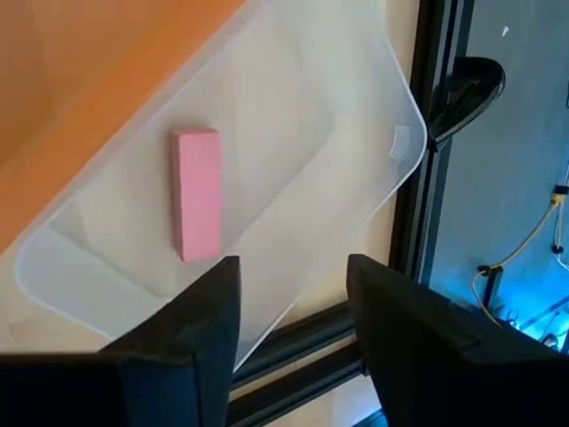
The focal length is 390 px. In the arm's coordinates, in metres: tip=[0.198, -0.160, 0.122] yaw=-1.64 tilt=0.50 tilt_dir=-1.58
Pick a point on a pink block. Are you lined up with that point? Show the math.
Pink block: pixel (197, 192)
Where the gripper would land: (162, 178)
Error right in the image ≈ 0.016 m
Error up in the image ≈ -0.007 m
Image right, in the arm's axes = (cos(yaw), sin(yaw)) = (cos(-1.64), sin(-1.64)) = (-0.069, -0.998)
Image up, in the arm's axes = (-sin(yaw), cos(yaw)) = (0.998, -0.069)
Move = error right × image right + error up × image up = 0.016 × (-0.069, -0.998) + (-0.007) × (0.998, -0.069) = (-0.008, -0.015) m
Goal = tip + move = (0.198, -0.160) + (-0.008, -0.015) = (0.190, -0.175) m
Length of the move = √((-0.008)² + (-0.015)²) = 0.017 m
Lined up (within 0.02 m)? 0.017 < 0.02, so yes
